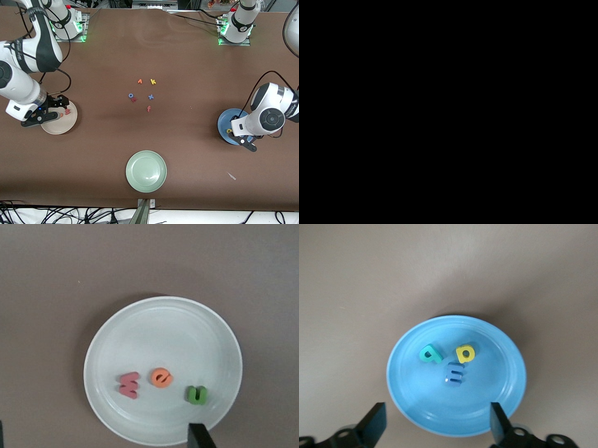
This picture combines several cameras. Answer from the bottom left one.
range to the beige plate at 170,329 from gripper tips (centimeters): 25.4
